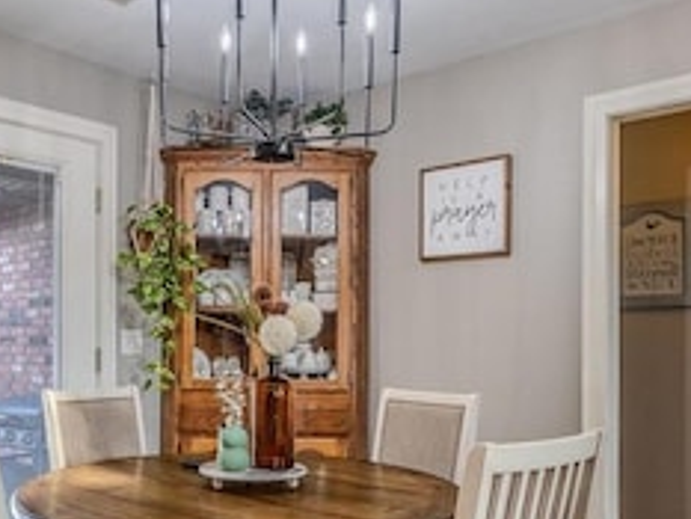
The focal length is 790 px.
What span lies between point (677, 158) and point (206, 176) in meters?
2.26

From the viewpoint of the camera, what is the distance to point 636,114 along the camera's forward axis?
3.19 meters

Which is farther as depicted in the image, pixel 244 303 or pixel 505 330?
pixel 505 330

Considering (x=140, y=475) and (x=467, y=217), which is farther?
(x=467, y=217)

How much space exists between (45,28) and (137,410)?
1.54m

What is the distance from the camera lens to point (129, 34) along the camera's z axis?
10.4ft

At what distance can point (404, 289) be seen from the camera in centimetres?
375

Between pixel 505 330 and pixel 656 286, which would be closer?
pixel 505 330

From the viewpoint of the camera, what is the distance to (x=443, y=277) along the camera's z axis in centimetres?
363

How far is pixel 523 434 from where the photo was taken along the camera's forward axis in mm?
3353

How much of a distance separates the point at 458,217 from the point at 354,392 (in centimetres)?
91

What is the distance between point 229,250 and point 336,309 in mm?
569

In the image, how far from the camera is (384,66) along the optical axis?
12.2 ft

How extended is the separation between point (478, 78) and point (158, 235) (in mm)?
1589

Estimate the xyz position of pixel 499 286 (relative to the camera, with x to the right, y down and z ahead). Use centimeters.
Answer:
(62, 13, 347)

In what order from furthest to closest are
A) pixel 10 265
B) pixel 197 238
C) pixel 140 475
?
pixel 197 238, pixel 10 265, pixel 140 475

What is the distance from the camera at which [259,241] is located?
11.8 ft

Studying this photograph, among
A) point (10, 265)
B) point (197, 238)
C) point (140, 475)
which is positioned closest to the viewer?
point (140, 475)

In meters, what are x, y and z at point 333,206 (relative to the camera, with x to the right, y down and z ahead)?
(-0.08, -0.24, 3.80)

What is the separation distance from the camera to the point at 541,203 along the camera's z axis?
11.1 feet

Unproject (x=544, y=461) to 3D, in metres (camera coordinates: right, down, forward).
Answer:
(0.34, 0.36, 1.42)

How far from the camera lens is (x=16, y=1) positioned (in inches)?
112

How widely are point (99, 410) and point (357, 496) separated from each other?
1.13 m
